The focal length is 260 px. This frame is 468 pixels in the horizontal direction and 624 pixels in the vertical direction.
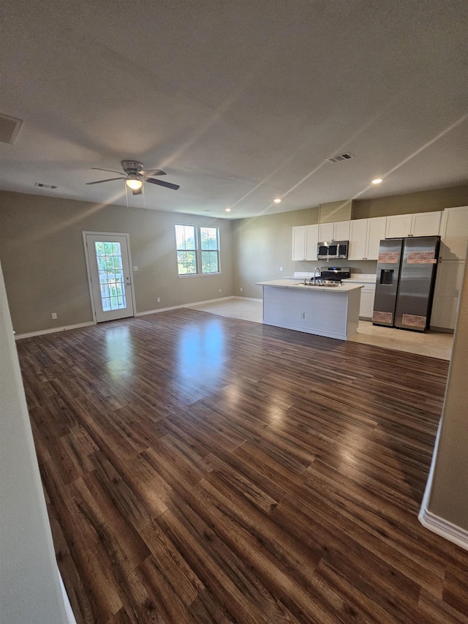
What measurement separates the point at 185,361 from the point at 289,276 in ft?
16.4

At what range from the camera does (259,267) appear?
8.70m

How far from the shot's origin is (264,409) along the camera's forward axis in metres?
2.69

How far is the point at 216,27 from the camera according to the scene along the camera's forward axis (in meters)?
1.53

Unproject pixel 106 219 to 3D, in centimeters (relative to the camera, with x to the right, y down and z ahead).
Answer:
(-301, -217, 623)

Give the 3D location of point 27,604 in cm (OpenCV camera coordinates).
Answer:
(-63, 89, 80)

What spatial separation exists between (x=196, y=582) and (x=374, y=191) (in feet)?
20.6

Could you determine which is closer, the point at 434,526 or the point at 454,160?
the point at 434,526

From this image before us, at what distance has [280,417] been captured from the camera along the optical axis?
2.55 meters

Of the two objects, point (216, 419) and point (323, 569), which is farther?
point (216, 419)

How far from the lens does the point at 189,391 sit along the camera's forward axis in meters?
3.09

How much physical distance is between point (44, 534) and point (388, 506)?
6.02 feet

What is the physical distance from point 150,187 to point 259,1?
12.8 feet

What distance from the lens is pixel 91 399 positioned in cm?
296

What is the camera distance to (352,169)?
3.95 metres

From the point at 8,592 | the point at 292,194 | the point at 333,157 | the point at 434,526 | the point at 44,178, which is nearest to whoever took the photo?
the point at 8,592

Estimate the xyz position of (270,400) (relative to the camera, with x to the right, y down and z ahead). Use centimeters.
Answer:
(39, 95, 285)

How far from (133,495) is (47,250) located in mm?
5433

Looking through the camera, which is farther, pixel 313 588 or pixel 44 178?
pixel 44 178

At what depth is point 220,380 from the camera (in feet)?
11.0

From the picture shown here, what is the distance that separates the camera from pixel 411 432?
2.31m

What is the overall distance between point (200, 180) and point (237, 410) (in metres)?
3.72

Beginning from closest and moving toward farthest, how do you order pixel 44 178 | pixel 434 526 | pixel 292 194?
pixel 434 526 < pixel 44 178 < pixel 292 194
